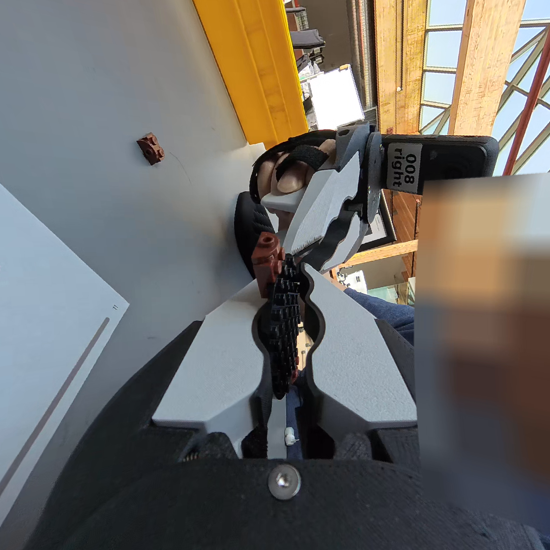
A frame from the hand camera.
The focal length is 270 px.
The 3D distance between pixel (18, 194) and the round black studded plate @ (284, 326) comes to 0.112 metres.
Judging by eye, pixel (18, 194) is 0.111 metres from the camera.
Of the round black studded plate @ (284, 326) and pixel (361, 110), the one sitting further away is pixel (361, 110).
Straight-line distance, pixel (76, 96) to pixel (283, 112): 0.346 metres.
From the viewpoint of this photo, pixel (126, 348) is 0.139 metres away.
From the lens, pixel (283, 112) is about 0.437 metres away.
The estimated distance from pixel (126, 348) to pixel (21, 239) is 0.062 metres.
Pixel (21, 239) lies at roughly 0.107 metres from the camera.
